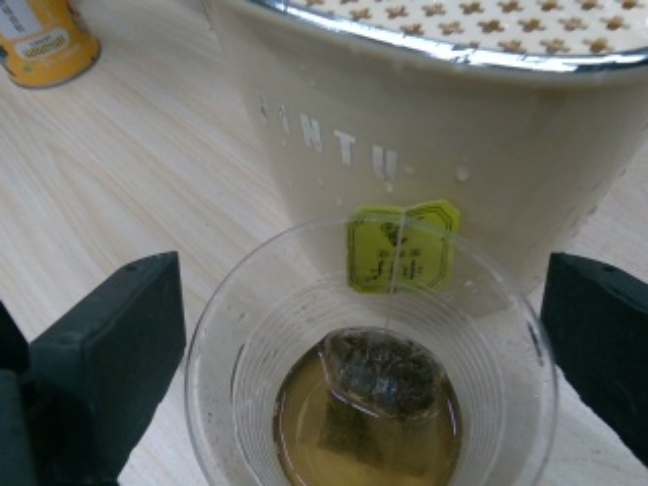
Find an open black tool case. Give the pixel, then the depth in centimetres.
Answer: I don't see the open black tool case anywhere in the frame.
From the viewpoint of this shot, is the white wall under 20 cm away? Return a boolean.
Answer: I can't spot any white wall.
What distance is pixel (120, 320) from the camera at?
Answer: The camera is separated from pixel (120, 320) by 6.9 cm.
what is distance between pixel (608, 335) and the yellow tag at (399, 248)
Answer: Going straight from pixel (608, 335) to the yellow tag at (399, 248) covers 4.8 cm.
